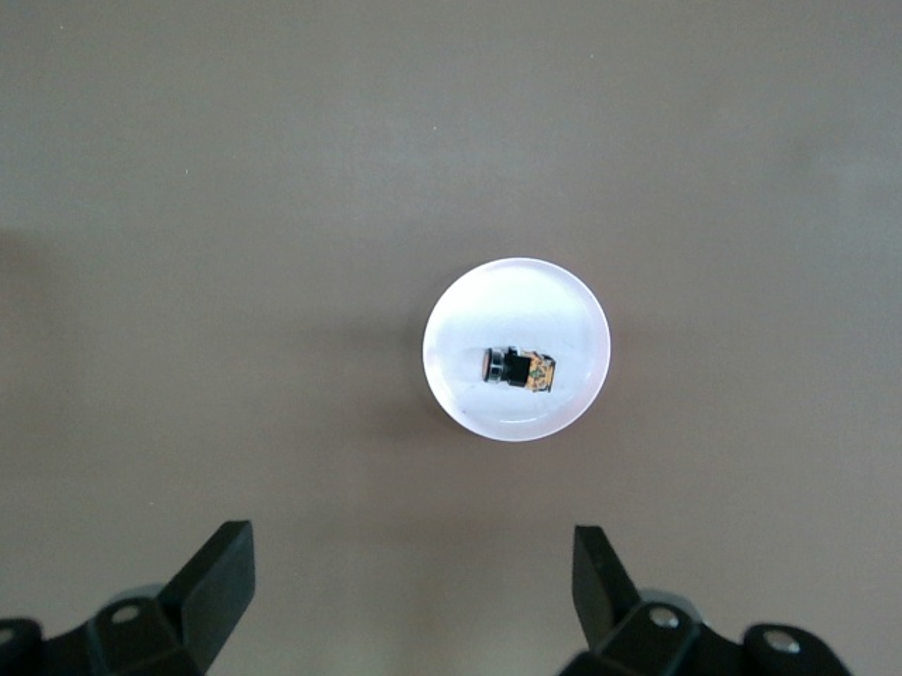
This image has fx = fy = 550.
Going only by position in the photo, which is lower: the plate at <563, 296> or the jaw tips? the jaw tips
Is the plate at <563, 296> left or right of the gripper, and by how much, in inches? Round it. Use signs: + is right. +5
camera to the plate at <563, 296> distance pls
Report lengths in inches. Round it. 21
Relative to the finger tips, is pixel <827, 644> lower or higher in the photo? lower
